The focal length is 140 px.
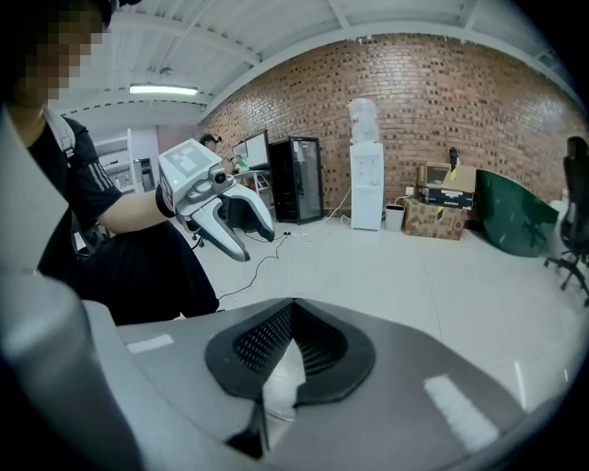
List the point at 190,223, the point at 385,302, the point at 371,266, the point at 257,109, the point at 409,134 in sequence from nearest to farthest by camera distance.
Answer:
the point at 190,223, the point at 385,302, the point at 371,266, the point at 409,134, the point at 257,109

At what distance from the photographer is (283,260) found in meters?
1.023

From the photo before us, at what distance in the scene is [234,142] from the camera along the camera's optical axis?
2.271m

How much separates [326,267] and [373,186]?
877 mm

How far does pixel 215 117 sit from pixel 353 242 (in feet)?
11.802

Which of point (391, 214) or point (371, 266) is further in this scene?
point (391, 214)

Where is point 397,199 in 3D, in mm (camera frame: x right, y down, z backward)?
(1190, -363, -1389)

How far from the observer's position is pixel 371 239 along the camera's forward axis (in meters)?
1.150

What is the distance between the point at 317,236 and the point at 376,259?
59.2 cm

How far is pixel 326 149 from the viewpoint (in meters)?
1.586

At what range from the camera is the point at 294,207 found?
170.8 cm

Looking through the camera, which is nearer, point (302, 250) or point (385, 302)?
point (385, 302)

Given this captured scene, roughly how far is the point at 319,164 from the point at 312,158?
11.7 centimetres

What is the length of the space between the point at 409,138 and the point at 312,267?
5.555ft

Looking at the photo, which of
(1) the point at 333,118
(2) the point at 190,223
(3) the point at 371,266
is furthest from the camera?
(1) the point at 333,118

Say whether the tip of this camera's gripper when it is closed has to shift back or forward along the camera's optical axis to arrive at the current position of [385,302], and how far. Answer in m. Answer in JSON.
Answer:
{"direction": "forward", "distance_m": 0.456}

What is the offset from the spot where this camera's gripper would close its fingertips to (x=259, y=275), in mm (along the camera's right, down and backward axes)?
(-233, 250, -779)

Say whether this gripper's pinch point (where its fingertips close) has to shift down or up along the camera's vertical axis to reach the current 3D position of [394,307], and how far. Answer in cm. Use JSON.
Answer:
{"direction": "down", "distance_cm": 31.2}

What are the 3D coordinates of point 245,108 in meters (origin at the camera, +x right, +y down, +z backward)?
(-0.871, -2.141, -1.885)

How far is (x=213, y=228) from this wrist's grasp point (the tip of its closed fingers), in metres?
0.128

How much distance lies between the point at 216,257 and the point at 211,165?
121.2 cm

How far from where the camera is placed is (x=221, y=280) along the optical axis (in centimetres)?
86.9

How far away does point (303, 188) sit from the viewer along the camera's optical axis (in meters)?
1.633

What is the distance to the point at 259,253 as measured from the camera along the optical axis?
3.803 ft

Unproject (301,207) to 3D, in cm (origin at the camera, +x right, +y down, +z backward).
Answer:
(7.8, -28.2, -169.0)

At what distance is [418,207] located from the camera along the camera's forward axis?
101.3 cm

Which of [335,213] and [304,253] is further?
[335,213]
